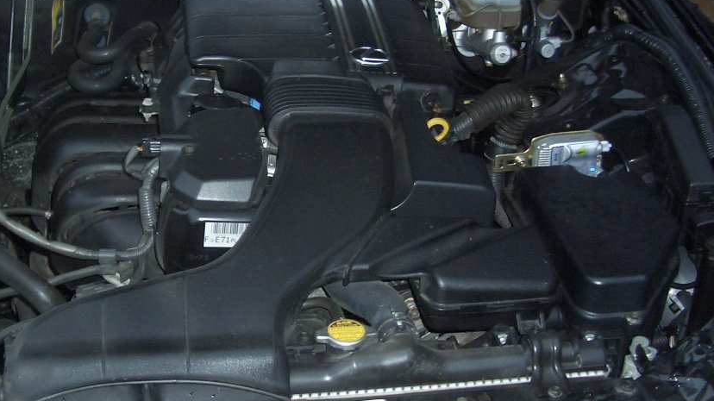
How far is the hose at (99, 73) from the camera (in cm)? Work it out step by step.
Endpoints: (67, 78), (129, 73)
Real size ≈ 9.2 cm
Size in the image = sqrt((129 - 67)^2 + (78 - 73)^2) = 62 px
Focal length ≈ 1120 px
Depth = focal length * real size / size in the image = 1120 * 9.2 / 62 = 166.2 cm
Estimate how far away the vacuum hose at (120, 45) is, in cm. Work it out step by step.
Endpoints: (76, 54), (156, 32)
Real size ≈ 12.5 cm
Size in the image = sqrt((156 - 76)^2 + (54 - 32)^2) = 83 px
Depth = focal length * real size / size in the image = 1120 * 12.5 / 83 = 168.7 cm
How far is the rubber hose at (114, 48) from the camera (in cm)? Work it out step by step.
Endpoints: (76, 54), (156, 31)
Real size ≈ 12.6 cm
Size in the image = sqrt((156 - 76)^2 + (54 - 31)^2) = 83 px
Depth = focal length * real size / size in the image = 1120 * 12.6 / 83 = 170.0 cm
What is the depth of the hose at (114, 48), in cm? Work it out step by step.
Endpoints: (76, 53), (156, 31)
Real size ≈ 12.6 cm
Size in the image = sqrt((156 - 76)^2 + (53 - 31)^2) = 83 px
Depth = focal length * real size / size in the image = 1120 * 12.6 / 83 = 170.0 cm
